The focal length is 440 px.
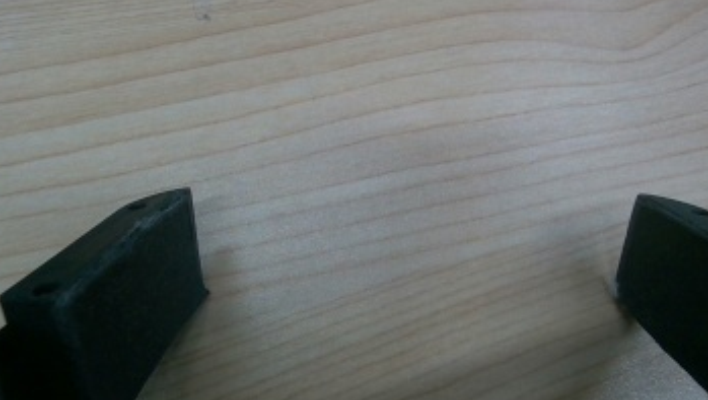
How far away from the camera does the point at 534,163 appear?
0.109m

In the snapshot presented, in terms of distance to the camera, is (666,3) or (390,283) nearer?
(390,283)

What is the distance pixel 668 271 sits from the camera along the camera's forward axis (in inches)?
2.89

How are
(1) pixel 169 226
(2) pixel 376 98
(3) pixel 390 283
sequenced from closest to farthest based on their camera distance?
(1) pixel 169 226
(3) pixel 390 283
(2) pixel 376 98

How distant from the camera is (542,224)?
4.05 inches

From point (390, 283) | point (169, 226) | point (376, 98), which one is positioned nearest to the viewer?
point (169, 226)

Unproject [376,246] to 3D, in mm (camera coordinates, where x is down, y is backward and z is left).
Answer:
(11, -101, -5)

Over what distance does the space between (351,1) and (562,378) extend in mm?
115

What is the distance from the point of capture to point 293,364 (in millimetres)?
92

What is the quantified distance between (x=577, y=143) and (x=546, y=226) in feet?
0.085

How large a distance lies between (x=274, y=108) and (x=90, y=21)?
64mm

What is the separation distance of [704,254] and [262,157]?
92 mm

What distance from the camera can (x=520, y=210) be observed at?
0.342 feet

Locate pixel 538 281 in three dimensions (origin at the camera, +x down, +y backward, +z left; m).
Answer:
(0.018, -0.097, -0.041)

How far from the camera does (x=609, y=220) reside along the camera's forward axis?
10.3 cm

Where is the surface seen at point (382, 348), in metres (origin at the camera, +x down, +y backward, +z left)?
(0.031, -0.092, -0.006)

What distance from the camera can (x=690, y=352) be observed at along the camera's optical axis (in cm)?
7.0

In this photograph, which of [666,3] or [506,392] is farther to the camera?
[666,3]

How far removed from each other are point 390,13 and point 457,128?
4.4 cm

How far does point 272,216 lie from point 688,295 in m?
0.083

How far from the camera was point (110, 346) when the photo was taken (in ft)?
0.207

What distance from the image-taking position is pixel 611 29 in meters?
0.127
